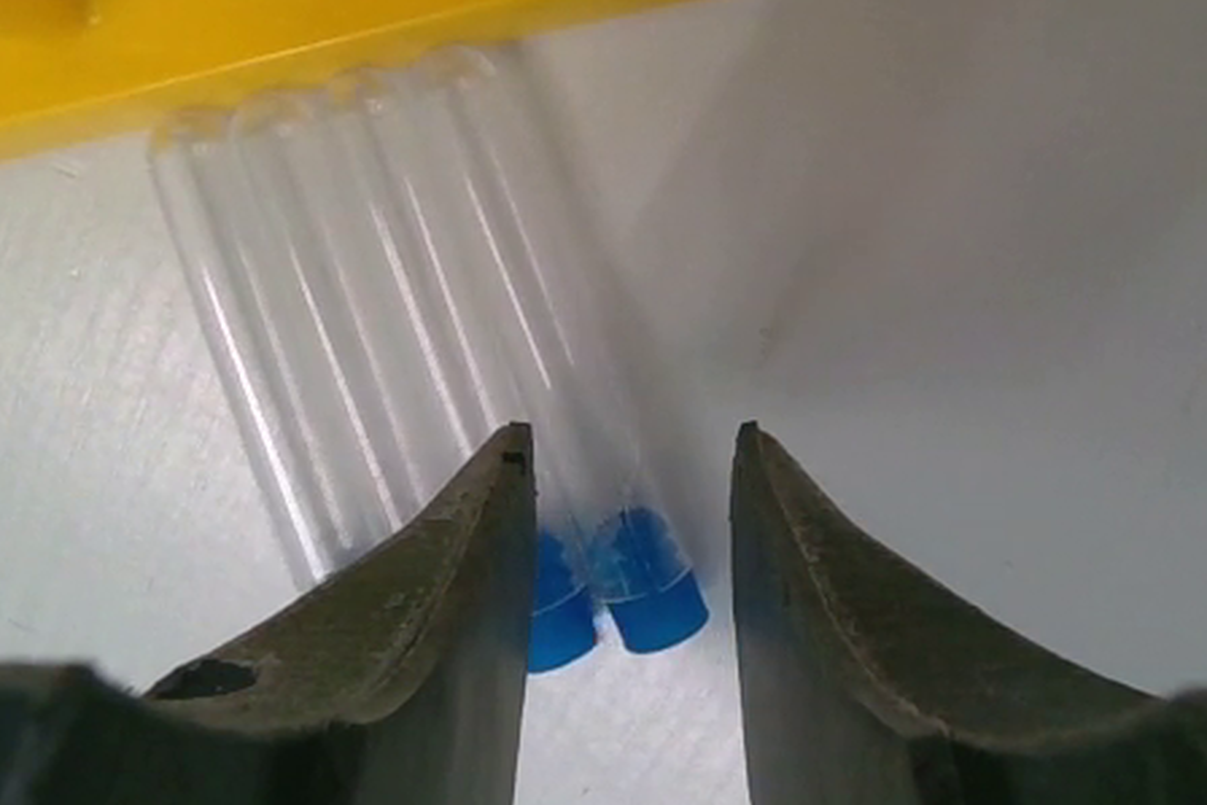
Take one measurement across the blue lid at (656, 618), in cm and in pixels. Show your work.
Physical size ≈ 1.2 cm
Endpoints: (620, 633), (701, 601)
Size in pixels = √((701 - 620)² + (633 - 601)²) = 87 px
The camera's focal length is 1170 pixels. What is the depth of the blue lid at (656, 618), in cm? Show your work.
Depth = focal length · physical size / size in pixels = 1170 · 1.2 / 87 = 16.1 cm
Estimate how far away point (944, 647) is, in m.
0.082
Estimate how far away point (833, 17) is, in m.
0.149
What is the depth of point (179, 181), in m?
0.162
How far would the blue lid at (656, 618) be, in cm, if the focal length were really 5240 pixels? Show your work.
Depth = focal length · physical size / size in pixels = 5240 · 1.2 / 87 = 72.3 cm
